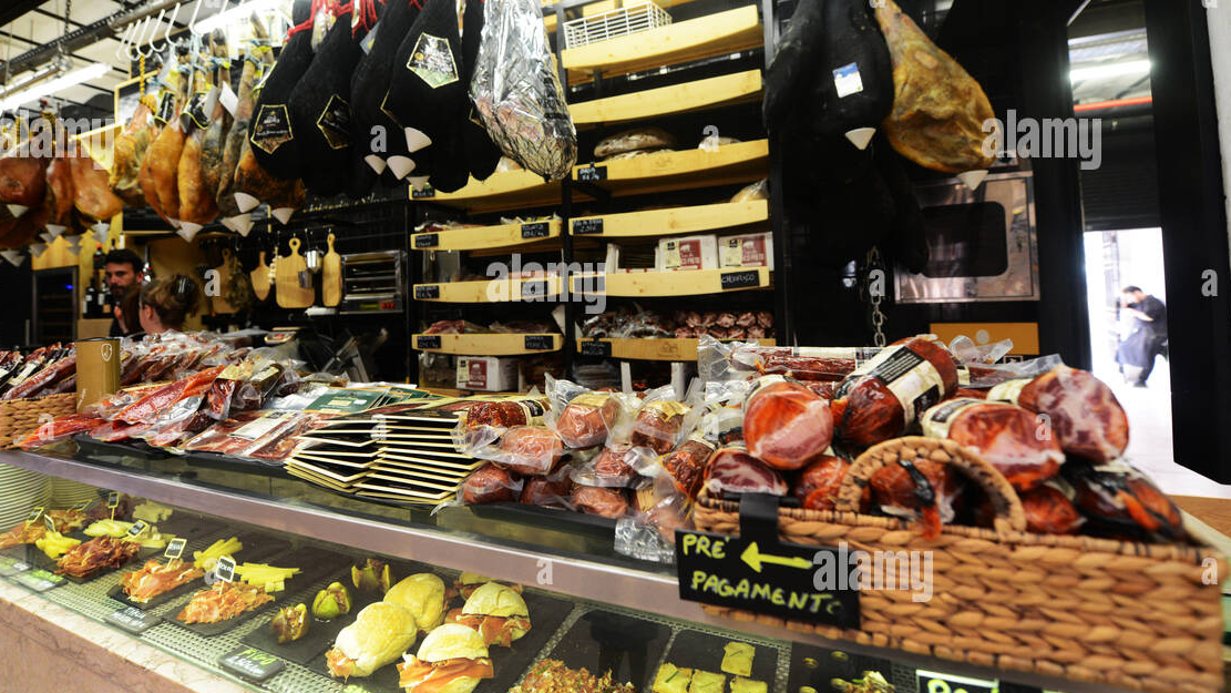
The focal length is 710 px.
Q: What's the spatial distance between the dark cured meat at (893, 390) and the wicker basket at (1017, 588)? Give it in centimetres. Format: JSON
A: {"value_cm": 21.0}
Q: Which of the wicker basket at (1017, 588) and the dark cured meat at (893, 390) is the camera farther from? Format: JSON
A: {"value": "dark cured meat"}
Q: camera to the spot at (1081, 454) longer than camera to the spot at (628, 642)? Format: JSON
A: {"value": false}
Q: What's the range from the camera to the spot at (1034, 465)? Give it in centimetres. Format: JSON
A: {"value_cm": 54.4}
Q: Checking: how far is the spot at (706, 579) from my camera right now? Give it in centimetres. Format: JSON
A: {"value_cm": 63.1}
